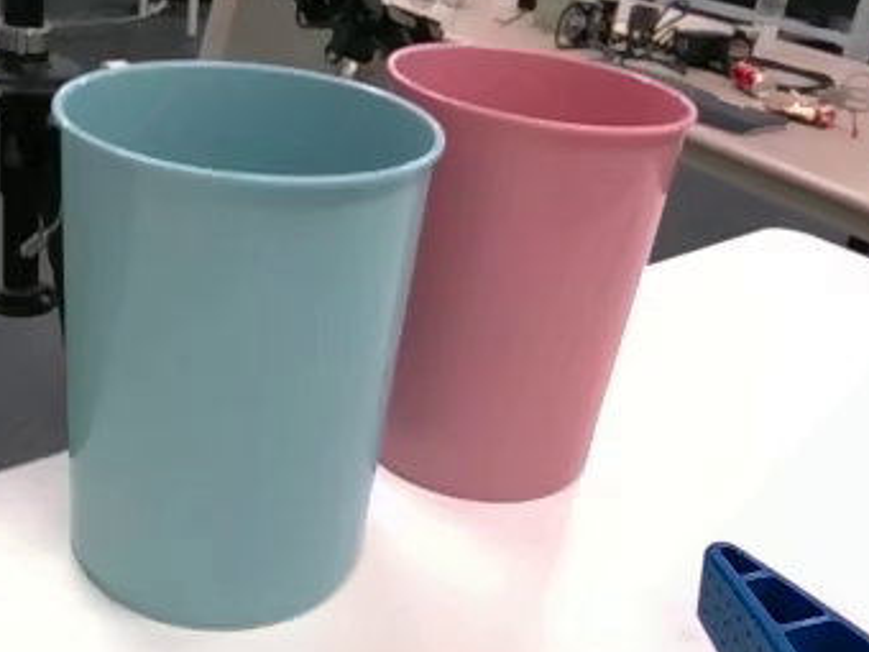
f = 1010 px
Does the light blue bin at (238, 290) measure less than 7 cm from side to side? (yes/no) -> no
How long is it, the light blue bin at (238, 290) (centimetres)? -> 27 cm
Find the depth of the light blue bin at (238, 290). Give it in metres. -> 0.37 m
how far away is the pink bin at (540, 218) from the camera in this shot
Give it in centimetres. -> 48 cm
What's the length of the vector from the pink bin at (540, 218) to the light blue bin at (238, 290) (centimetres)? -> 18 cm
